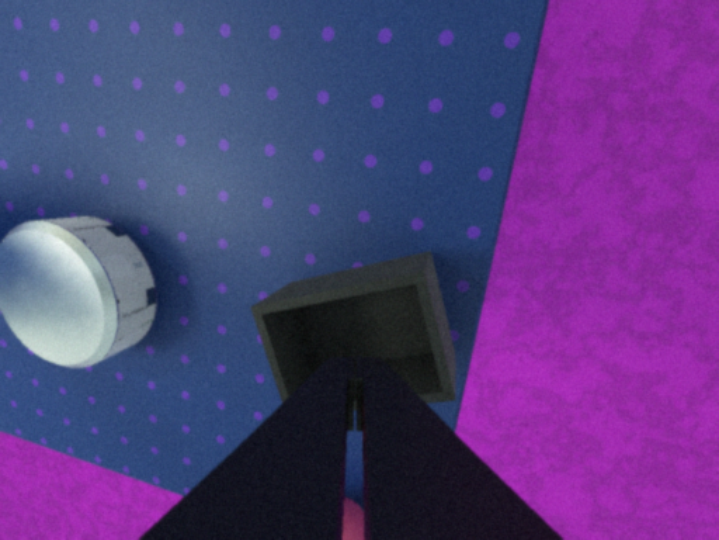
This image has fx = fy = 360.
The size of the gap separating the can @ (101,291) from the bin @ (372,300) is 8.6 centimetres.
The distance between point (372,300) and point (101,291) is 14.0 centimetres.
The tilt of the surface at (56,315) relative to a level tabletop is 0 degrees.
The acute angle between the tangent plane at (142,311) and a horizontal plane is 90 degrees.
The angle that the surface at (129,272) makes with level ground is 90 degrees.
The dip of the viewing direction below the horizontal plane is 70 degrees.
